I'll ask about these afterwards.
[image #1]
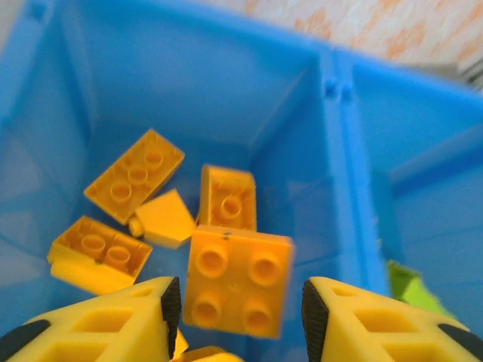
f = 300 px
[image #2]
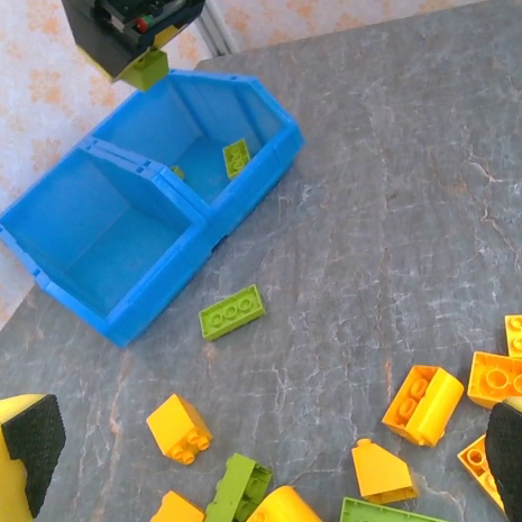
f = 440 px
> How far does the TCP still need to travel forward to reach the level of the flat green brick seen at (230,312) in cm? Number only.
29.0
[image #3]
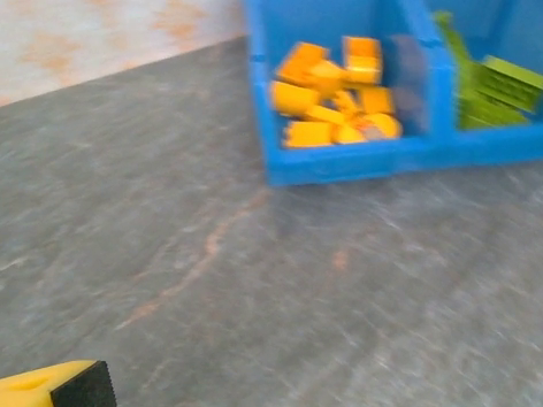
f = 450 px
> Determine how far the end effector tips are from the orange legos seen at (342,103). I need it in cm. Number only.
39.6
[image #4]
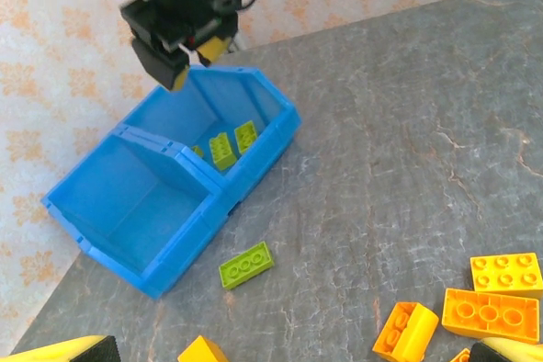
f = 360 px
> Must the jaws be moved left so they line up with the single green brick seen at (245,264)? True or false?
true
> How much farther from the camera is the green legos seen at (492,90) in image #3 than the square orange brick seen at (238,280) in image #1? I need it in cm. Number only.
35.8
